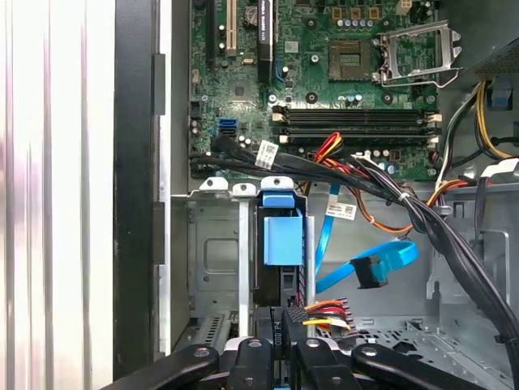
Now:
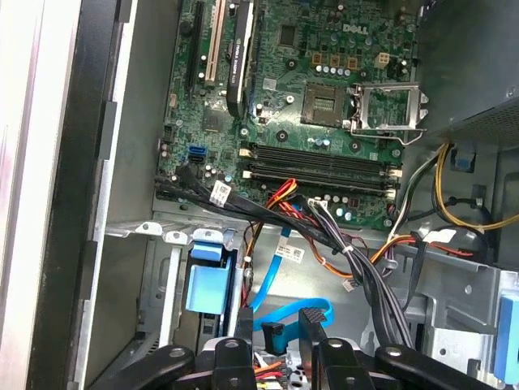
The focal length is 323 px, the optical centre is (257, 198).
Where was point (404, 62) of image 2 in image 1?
[427, 4]
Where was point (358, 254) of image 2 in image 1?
[414, 201]
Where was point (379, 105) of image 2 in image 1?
[406, 53]
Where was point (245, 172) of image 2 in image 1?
[281, 137]
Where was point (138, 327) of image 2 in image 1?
[190, 313]
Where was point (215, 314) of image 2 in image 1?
[294, 266]
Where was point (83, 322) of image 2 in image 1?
[161, 289]
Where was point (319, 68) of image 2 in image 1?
[340, 23]
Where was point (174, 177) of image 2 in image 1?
[209, 153]
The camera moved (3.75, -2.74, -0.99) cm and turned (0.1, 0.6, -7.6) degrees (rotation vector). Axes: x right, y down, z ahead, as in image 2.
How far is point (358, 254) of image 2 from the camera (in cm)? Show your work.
Same point in image 1: (414, 201)
Lens distortion: small
Corrected for the turn = (414, 201) rotated by (-0.1, -0.6, 7.6) degrees = (408, 222)
Parallax in x = 408 - 358 = 50 px
Pixels from centre = 408 - 257 = 151 px
Depth = (focal length * move right - pixels from centre * move ahead) / parallax = (323 * 3.75 - 151 * (-0.99)) / 50 = (1211.25 - (-149.49)) / 50 = 1360.74 / 50 = 27.2 cm
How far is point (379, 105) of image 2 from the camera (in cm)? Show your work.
Same point in image 1: (406, 53)
Lens distortion: small
Corrected for the turn = (406, 53) rotated by (-0.1, -0.6, 7.6) degrees = (420, 75)
Parallax in x = 420 - 379 = 41 px
Pixels from centre = 420 - 257 = 163 px
Depth = (focal length * move right - pixels from centre * move ahead) / parallax = (323 * 3.75 - 163 * (-0.99)) / 41 = (1211.25 - (-161.37)) / 41 = 1372.62 / 41 = 33.5 cm
